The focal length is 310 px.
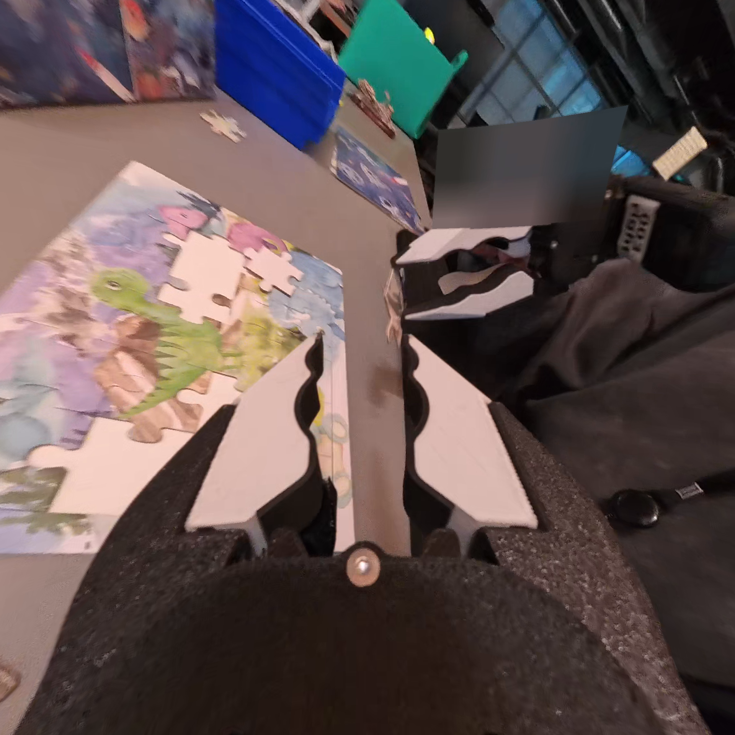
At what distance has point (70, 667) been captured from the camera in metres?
0.04

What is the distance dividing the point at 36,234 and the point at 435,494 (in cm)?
27.4

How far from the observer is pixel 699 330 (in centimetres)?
26.0

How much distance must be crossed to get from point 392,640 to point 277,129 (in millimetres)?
634

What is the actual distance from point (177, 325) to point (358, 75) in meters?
1.46

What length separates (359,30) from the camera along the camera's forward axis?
1098mm

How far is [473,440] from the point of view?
0.08 metres

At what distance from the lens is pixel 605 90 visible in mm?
4521

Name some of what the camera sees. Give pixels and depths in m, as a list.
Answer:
- green bin [397, 67]: 1.152 m
- dinosaur puzzle board [131, 318]: 0.197 m
- picture box [79, 51]: 0.255 m
- blue bin [278, 79]: 0.444 m

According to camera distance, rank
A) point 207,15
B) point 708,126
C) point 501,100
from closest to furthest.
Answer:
1. point 207,15
2. point 708,126
3. point 501,100

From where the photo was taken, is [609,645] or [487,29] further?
[487,29]

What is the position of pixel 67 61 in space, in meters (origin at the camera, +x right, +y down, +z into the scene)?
(-0.243, -0.248, 0.250)

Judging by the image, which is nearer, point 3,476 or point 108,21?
point 3,476

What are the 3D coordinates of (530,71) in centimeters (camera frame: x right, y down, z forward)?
(244.5, -444.0, 461.7)

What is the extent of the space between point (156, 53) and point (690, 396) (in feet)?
1.93

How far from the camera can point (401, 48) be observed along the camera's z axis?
111.6 centimetres

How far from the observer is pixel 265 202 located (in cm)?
36.3

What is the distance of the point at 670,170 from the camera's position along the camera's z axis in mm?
2632
